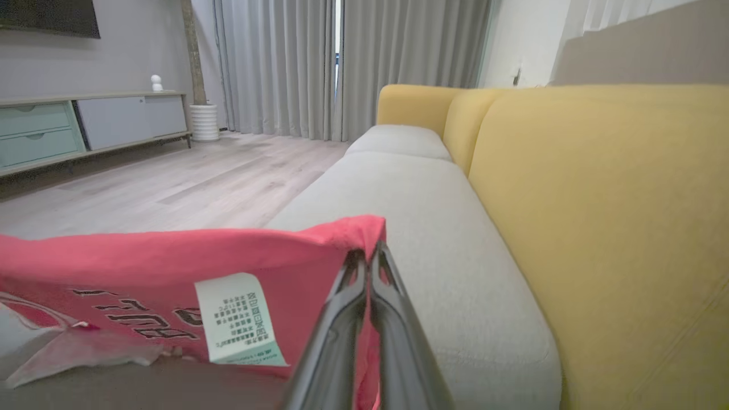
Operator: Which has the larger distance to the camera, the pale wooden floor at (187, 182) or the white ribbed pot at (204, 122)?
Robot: white ribbed pot
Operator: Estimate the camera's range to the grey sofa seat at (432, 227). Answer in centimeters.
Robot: 60.1
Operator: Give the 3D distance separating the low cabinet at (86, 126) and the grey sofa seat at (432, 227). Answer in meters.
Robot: 2.288
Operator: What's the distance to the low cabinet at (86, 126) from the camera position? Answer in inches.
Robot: 66.6
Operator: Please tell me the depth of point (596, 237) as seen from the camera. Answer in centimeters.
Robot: 38.7
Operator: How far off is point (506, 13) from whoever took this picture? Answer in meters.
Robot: 2.111
